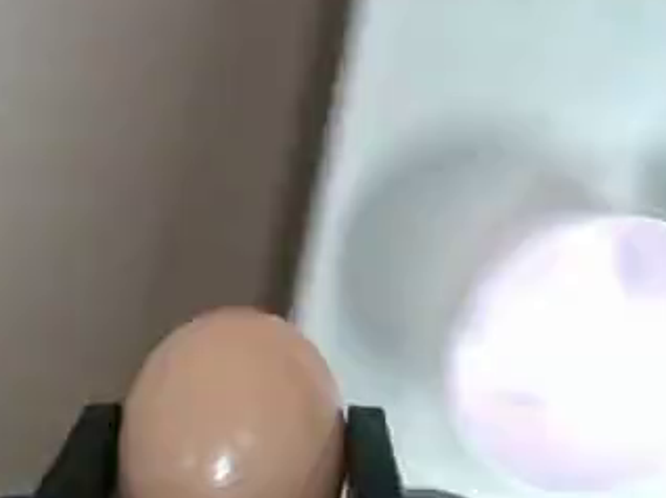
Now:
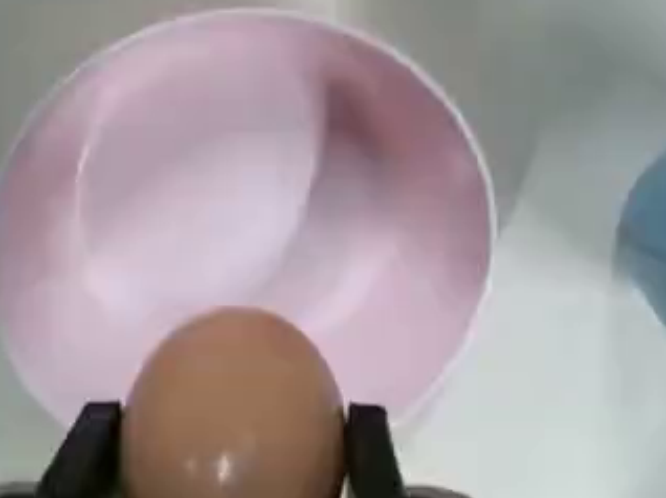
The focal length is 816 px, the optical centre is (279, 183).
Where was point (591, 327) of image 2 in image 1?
out of view
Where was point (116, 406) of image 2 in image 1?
on the gripper
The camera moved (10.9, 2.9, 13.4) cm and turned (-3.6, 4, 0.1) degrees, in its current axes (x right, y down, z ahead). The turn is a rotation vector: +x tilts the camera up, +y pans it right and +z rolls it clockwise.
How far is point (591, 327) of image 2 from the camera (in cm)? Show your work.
Match in image 1: out of view, so can't triangulate
Estimated depth ≈ 26.4 cm
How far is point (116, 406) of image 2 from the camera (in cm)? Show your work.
Match in image 1: it moves with the camera, so can't triangulate
Estimated depth ≈ 14.8 cm
